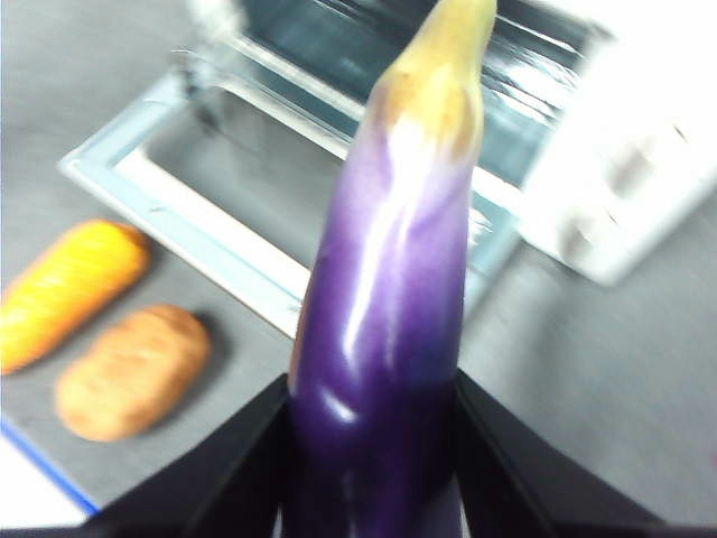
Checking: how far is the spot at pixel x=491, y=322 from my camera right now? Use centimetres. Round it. 36 centimetres or so.
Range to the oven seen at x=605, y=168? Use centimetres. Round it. The depth is 26 centimetres.
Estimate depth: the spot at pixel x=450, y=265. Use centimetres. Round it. Close to 9 centimetres.
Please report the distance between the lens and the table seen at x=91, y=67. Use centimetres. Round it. I'd estimate 46 centimetres.
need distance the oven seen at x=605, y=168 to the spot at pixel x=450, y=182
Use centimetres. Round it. That's roughly 21 centimetres.
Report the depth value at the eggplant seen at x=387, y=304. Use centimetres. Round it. Maybe 9 centimetres.
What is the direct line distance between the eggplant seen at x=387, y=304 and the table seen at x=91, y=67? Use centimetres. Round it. Straight line: 49 centimetres.
